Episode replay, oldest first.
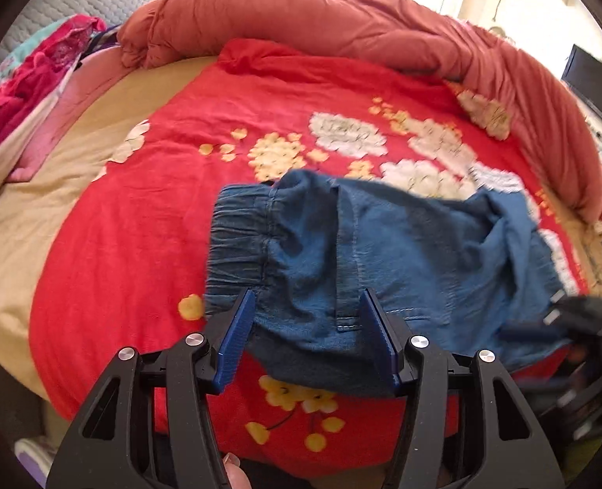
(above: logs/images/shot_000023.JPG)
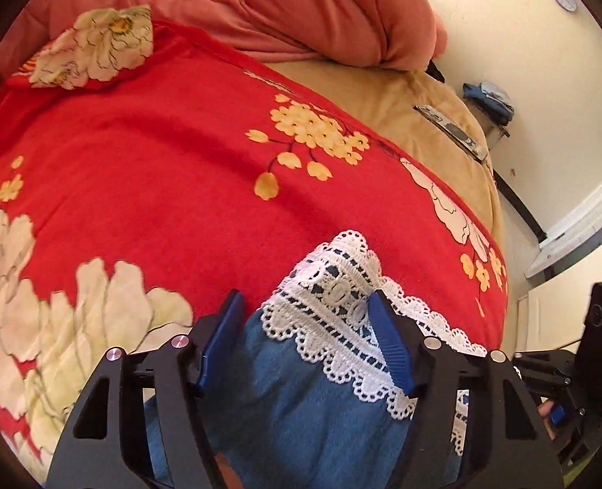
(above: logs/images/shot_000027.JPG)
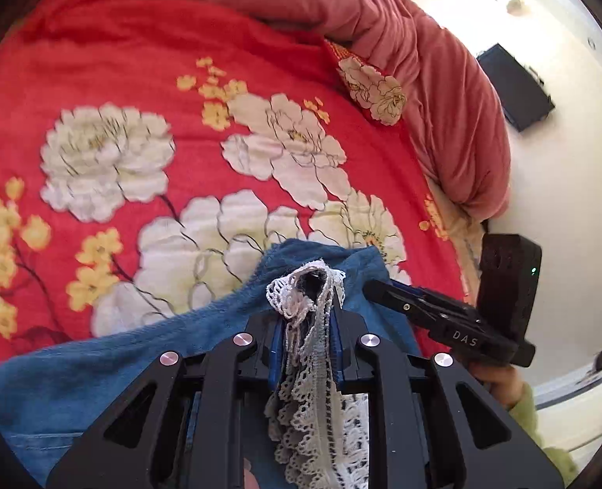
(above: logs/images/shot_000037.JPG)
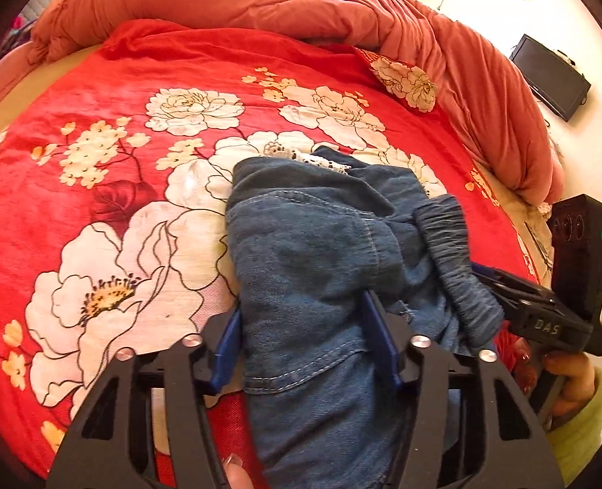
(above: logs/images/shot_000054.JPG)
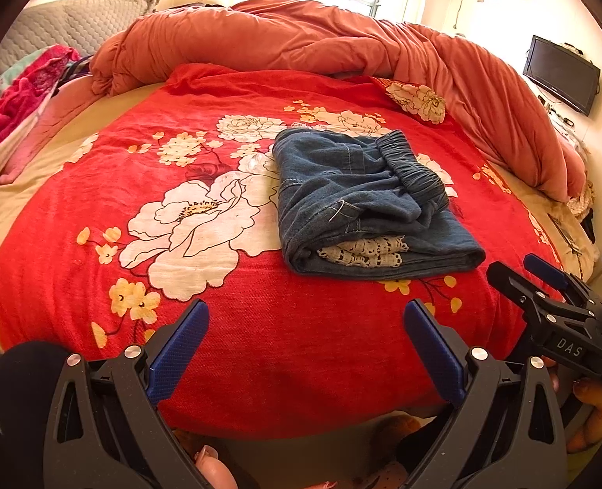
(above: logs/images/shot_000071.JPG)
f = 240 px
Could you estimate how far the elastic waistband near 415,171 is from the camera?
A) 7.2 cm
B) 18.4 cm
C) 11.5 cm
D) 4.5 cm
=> B
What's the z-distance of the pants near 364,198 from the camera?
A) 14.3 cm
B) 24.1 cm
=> A
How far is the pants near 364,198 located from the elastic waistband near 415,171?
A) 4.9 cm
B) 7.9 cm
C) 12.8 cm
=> B
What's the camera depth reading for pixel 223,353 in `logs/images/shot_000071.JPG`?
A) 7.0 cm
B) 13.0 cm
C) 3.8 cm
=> B
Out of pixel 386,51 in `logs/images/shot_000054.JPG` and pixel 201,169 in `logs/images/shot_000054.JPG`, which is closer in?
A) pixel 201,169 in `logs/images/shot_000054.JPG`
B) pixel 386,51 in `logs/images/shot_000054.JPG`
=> A
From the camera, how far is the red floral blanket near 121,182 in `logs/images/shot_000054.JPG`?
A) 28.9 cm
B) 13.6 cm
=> B
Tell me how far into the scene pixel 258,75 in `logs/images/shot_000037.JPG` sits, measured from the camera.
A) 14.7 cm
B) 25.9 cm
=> B
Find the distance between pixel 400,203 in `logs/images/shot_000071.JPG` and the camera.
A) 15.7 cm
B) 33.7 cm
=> A
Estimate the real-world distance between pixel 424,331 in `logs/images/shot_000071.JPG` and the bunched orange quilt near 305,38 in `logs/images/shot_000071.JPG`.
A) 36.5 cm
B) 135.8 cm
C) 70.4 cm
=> C
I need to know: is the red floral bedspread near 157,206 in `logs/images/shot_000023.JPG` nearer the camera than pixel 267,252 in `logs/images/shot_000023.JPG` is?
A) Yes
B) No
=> B
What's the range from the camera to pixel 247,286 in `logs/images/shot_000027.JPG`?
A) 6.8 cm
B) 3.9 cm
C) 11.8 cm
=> C
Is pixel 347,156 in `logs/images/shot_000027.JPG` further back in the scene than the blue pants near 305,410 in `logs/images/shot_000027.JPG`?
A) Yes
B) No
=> A
